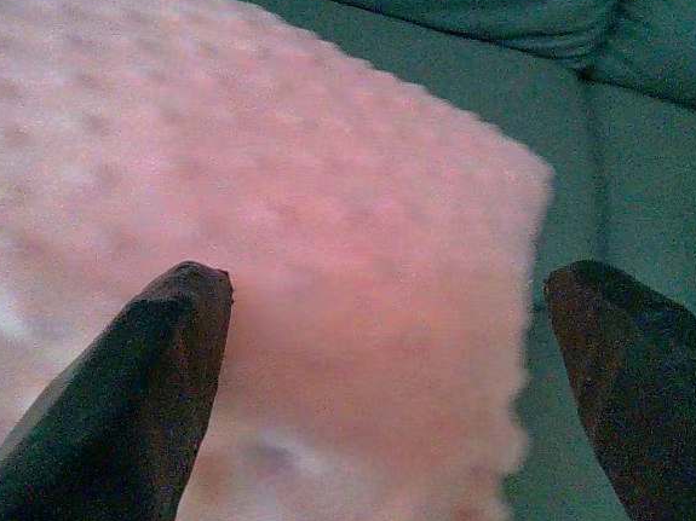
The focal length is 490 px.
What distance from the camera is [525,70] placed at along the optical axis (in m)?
0.45

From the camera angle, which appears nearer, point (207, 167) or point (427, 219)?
point (207, 167)

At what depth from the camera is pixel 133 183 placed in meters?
0.12

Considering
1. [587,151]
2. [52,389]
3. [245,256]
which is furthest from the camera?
[587,151]

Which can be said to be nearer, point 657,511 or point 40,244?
point 657,511

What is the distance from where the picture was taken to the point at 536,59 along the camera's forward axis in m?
0.46

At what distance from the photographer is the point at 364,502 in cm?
9.4

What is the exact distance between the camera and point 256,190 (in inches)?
5.15

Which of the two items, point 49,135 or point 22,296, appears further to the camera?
point 49,135

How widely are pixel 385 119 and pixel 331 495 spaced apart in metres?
0.14

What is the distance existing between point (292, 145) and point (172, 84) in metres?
0.04

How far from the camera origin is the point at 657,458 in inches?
2.59

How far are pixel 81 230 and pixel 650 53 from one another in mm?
507

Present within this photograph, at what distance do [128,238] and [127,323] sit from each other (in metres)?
0.04

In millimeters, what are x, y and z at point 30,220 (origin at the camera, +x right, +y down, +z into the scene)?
(-66, -8, 102)

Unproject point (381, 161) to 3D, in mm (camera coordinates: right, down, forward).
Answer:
(12, -34, 168)

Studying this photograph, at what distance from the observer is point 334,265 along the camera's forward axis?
0.12 meters

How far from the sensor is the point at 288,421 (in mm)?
96

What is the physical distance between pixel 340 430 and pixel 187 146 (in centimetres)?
8.4

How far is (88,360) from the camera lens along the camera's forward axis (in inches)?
2.56

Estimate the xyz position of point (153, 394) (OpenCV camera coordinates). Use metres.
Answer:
(-0.026, 0.018, 0.065)

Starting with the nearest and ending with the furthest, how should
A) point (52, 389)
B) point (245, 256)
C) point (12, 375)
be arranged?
point (52, 389) → point (12, 375) → point (245, 256)

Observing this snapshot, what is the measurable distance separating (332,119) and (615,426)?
5.18 inches
